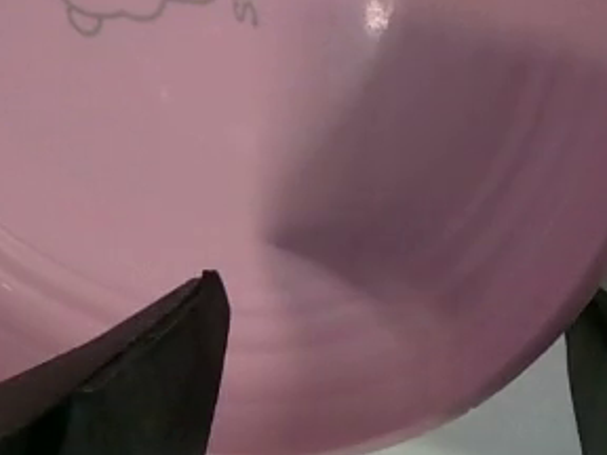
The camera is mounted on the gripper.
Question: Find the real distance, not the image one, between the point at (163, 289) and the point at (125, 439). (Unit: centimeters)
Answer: 8.2

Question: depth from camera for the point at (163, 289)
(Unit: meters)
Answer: 0.189

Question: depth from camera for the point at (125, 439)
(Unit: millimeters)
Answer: 108

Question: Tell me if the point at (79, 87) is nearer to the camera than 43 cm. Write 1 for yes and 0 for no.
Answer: 1

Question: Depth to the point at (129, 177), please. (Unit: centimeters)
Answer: 18.0

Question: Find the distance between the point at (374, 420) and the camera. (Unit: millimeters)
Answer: 158

